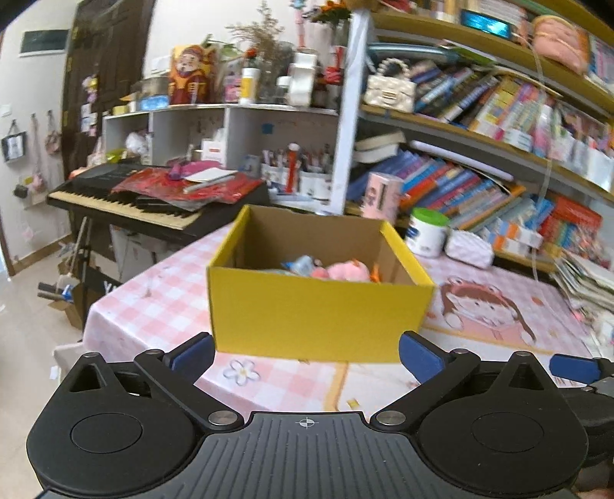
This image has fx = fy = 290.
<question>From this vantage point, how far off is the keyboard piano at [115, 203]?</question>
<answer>Approx. 71 centimetres.</answer>
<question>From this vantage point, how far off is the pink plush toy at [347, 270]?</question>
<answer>Approx. 44 centimetres.</answer>
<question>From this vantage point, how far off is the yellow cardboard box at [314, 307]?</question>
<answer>Approx. 29 centimetres.</answer>
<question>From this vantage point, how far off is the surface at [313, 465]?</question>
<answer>Approx. 5 centimetres.</answer>
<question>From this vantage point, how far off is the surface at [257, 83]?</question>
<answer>Approx. 78 centimetres.</answer>
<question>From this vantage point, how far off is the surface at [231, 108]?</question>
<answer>Approx. 81 centimetres.</answer>
